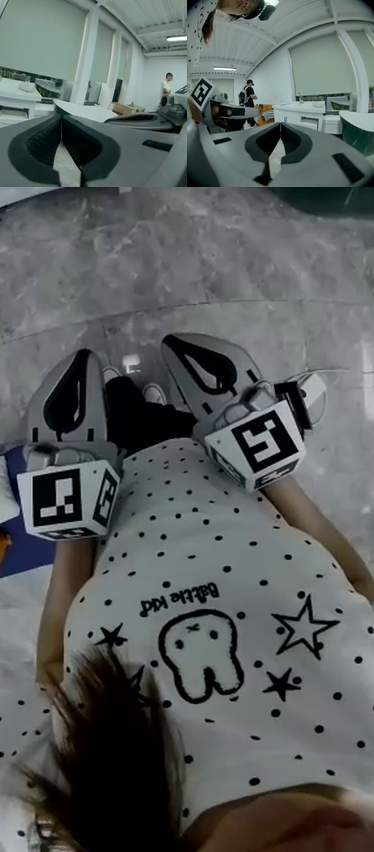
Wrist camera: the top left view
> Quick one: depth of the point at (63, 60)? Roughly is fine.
143 cm
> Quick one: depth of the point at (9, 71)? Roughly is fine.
127 cm
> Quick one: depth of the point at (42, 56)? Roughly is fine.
116 cm
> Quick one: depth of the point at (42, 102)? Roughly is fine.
148 cm
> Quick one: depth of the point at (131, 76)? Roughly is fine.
303 cm
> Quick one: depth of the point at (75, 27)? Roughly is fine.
141 cm
